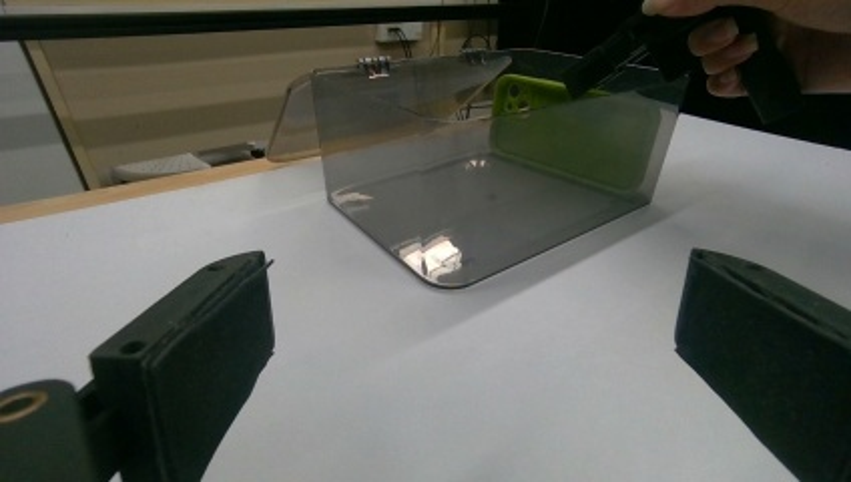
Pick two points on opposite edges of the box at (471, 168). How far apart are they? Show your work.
Actual size ≈ 24.9 cm
Edges: (324, 168), (659, 168)
Apparent size = 659 - 324 = 335 px
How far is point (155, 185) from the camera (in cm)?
41.1
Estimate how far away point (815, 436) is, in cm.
6.3
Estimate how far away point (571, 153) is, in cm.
25.5
